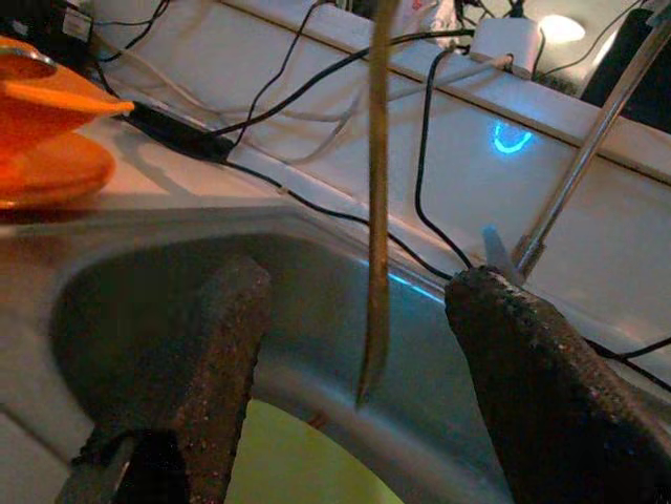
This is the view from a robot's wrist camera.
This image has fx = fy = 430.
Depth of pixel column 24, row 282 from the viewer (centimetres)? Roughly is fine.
~17cm.
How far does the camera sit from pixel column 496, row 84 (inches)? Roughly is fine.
~18in.
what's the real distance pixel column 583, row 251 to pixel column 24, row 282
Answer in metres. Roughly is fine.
~0.50m.
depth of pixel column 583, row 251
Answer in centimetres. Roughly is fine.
~47cm.
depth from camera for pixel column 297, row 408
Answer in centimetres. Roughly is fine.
~43cm.
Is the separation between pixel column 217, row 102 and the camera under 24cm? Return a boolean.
False
